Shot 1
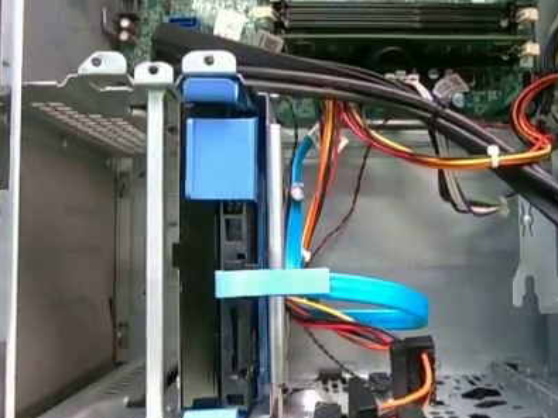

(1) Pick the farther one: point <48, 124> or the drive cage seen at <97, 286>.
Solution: The drive cage seen at <97, 286> is further.
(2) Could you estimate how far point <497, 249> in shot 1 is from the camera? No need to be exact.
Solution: Looks like 33cm.
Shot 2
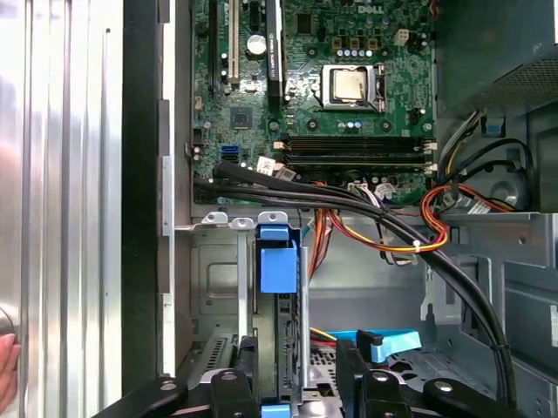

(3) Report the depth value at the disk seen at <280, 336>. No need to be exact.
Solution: Approximately 21cm.
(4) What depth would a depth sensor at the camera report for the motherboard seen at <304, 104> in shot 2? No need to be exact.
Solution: I'd say 35cm.
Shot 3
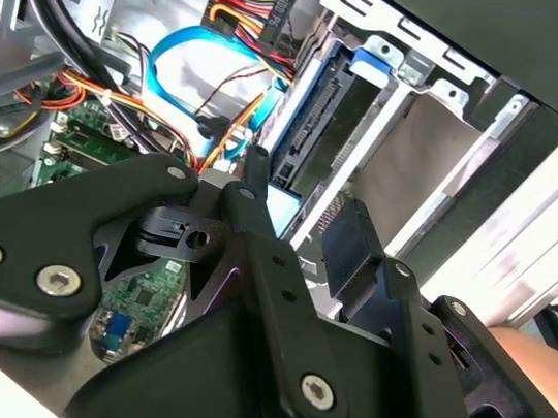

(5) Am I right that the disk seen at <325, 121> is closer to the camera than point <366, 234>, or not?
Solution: nope
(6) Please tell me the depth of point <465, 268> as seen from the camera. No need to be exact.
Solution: Its depth is about 42cm.
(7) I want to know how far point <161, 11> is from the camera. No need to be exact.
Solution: 31cm or so.
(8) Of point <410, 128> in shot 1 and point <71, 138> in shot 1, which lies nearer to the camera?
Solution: point <71, 138> in shot 1
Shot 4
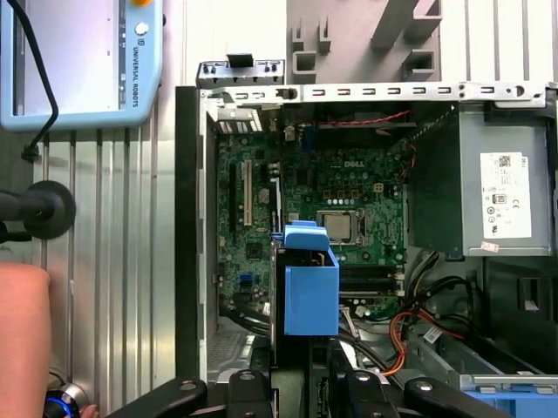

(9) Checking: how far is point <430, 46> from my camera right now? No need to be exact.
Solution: I'd estimate 47cm.
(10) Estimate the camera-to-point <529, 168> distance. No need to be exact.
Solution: Around 31cm.
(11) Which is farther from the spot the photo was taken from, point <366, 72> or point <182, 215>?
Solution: Looks like point <366, 72>.
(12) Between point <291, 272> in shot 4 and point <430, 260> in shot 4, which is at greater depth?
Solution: I'd go with point <430, 260> in shot 4.
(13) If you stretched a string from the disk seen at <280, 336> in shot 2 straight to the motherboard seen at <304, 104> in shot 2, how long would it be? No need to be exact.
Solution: Just about 23cm.
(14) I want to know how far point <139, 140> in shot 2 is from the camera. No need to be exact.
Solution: 18cm, roughly.
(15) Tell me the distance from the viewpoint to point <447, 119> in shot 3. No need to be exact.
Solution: It's roughly 25cm from the lens.
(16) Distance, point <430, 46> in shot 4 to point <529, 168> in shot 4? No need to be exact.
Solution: They're about 25cm apart.
